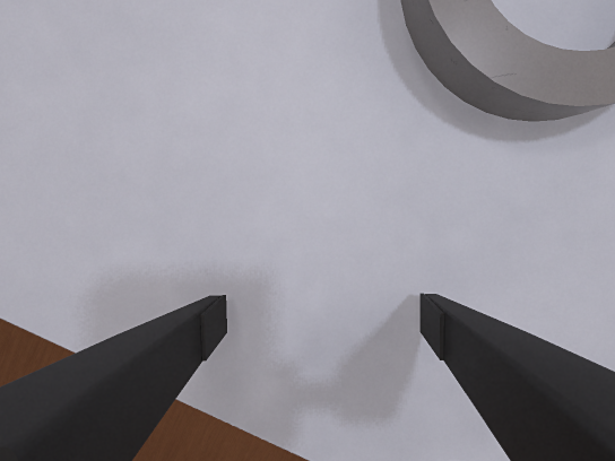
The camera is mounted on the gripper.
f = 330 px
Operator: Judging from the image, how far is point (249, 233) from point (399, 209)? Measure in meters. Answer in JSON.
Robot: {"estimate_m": 0.063}
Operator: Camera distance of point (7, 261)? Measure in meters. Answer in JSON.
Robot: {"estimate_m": 0.147}
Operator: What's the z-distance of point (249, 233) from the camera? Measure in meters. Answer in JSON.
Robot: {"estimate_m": 0.138}
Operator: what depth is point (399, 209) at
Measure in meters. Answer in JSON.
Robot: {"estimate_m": 0.133}
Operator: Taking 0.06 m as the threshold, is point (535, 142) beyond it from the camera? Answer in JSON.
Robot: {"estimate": true}
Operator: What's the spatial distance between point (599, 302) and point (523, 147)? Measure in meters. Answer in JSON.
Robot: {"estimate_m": 0.073}
